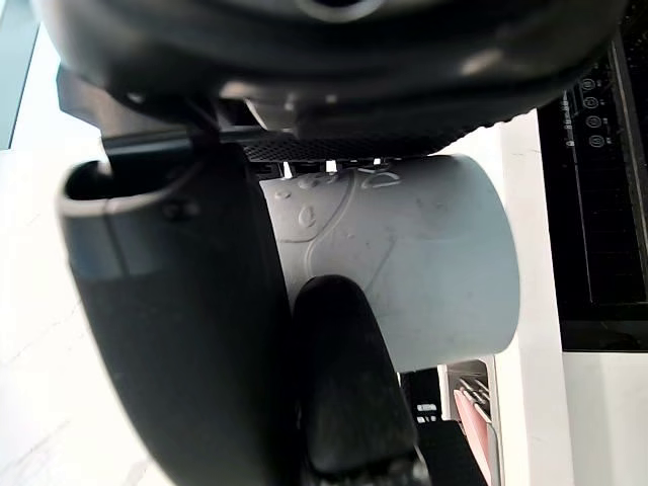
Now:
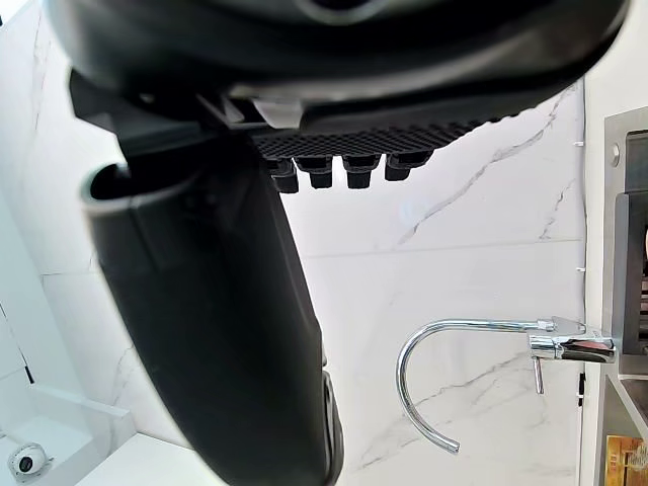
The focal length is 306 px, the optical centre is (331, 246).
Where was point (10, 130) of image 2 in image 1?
[13, 189]
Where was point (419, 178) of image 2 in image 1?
hidden
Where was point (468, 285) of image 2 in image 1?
hidden
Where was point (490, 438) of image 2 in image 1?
out of view
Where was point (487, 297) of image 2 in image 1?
hidden
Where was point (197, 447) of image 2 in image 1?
on the gripper
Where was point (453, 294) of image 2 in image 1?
hidden
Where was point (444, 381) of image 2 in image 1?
hidden
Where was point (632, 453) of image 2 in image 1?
out of view
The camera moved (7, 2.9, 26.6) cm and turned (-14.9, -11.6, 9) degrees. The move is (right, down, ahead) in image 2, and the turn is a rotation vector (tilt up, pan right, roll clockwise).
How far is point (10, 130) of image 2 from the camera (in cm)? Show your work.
Same point in image 1: (13, 189)
Lens distortion: too large to triangulate
Depth by eye ≈ 93.0 cm
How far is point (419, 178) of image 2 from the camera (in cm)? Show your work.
Same point in image 1: hidden, so can't triangulate
Depth by eye ≈ 59.2 cm
